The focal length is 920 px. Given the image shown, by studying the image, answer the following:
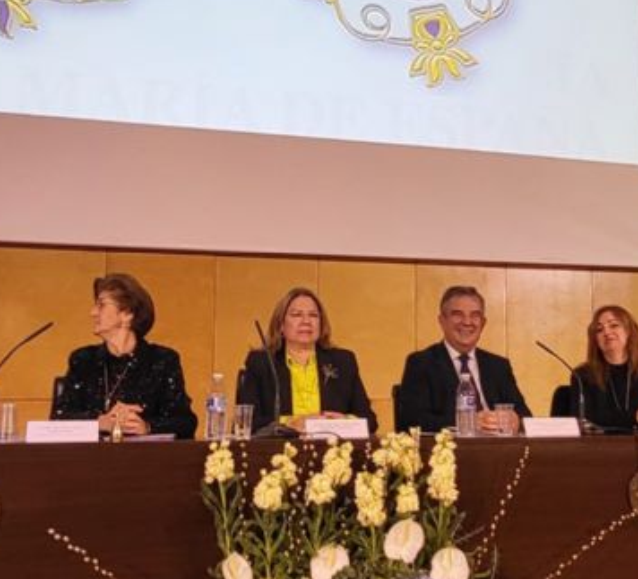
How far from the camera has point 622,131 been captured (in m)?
3.65

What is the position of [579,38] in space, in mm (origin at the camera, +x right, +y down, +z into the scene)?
(1020, -984, 3609)

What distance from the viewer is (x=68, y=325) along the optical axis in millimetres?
3826

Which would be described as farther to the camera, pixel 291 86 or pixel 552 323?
pixel 552 323

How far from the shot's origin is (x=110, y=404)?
262cm

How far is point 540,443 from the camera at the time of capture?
2019mm

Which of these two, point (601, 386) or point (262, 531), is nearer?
point (262, 531)

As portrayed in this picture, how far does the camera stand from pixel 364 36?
3270 mm

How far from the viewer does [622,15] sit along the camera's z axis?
146 inches

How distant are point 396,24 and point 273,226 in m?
0.86

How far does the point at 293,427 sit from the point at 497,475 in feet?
1.70

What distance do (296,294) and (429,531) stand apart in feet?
4.49

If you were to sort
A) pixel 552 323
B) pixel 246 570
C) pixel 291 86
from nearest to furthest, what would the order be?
1. pixel 246 570
2. pixel 291 86
3. pixel 552 323

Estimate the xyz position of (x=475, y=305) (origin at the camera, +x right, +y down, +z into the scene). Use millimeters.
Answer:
(527, 53, 3129)

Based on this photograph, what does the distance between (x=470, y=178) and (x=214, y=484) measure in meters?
2.02

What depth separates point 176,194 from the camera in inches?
129

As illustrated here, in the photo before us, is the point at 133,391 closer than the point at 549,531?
No

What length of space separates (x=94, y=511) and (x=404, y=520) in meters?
0.58

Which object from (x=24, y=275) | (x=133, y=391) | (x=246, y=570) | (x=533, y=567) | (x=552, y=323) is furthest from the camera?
(x=552, y=323)

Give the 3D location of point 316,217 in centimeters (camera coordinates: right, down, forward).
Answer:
(-1, -27, 339)

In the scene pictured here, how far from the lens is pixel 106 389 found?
8.76 feet

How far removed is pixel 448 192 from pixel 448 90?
38cm

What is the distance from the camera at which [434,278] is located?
169 inches
